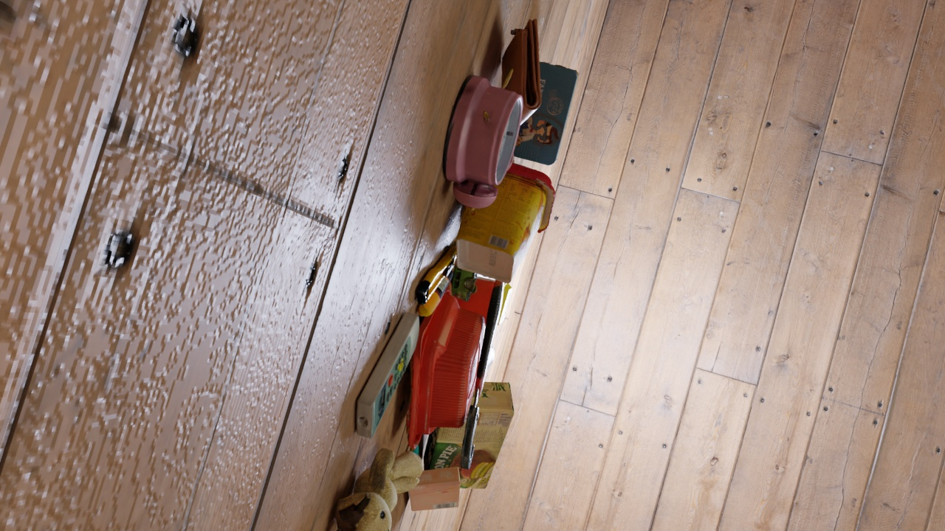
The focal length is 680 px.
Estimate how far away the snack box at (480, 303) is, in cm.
106.3
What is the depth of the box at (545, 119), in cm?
118.4
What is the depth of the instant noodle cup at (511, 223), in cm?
86.5
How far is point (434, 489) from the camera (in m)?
1.12
